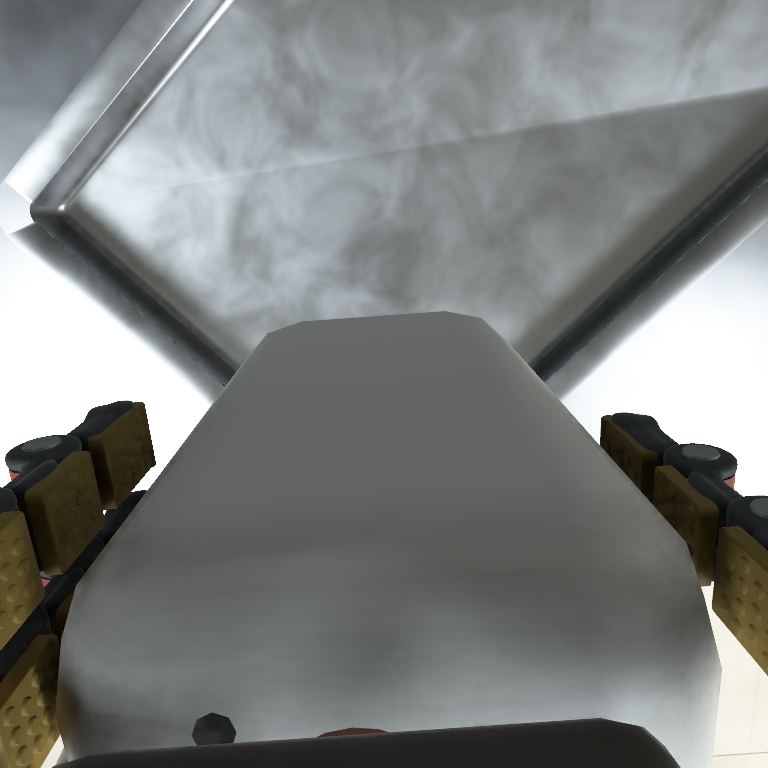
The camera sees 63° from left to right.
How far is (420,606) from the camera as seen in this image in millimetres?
94

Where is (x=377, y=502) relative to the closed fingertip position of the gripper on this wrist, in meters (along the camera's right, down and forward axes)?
(0.000, -0.002, -0.059)

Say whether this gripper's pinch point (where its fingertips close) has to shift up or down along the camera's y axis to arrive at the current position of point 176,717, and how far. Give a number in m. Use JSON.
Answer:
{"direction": "down", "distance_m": 0.025}

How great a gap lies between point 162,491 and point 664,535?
3.67 inches

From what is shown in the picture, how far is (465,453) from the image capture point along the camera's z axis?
123 mm

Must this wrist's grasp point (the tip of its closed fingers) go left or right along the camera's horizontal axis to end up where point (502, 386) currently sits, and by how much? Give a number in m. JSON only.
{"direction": "right", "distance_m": 0.032}

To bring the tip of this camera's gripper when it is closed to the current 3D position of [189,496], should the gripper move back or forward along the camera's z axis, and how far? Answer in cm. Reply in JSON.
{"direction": "back", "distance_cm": 5.1}

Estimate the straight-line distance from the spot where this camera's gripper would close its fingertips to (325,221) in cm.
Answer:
34.9

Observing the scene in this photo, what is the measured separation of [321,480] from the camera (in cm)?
11.6

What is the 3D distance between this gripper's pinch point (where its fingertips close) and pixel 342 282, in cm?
34.5

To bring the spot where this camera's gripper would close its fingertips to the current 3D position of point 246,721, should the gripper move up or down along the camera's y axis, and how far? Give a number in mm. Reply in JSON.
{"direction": "down", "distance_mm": 26}

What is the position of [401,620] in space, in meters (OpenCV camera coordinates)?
(0.003, 0.035, 0.094)

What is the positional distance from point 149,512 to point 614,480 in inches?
3.37

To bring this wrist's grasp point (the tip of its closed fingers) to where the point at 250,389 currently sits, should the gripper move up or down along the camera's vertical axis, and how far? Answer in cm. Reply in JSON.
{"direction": "up", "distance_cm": 2.1}

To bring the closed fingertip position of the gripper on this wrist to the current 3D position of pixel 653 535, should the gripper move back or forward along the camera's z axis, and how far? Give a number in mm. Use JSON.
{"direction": "back", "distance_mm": 62}

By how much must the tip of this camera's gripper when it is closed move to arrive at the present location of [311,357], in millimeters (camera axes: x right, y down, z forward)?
(-22, -31, 37)

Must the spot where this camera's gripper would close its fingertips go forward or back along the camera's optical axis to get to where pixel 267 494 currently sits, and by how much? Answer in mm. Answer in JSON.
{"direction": "back", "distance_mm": 55}

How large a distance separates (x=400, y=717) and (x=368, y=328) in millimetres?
166

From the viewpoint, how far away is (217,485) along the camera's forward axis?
0.117 metres

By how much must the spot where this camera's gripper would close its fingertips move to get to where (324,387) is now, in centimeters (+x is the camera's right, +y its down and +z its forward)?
(-1.5, -2.2, 0.5)
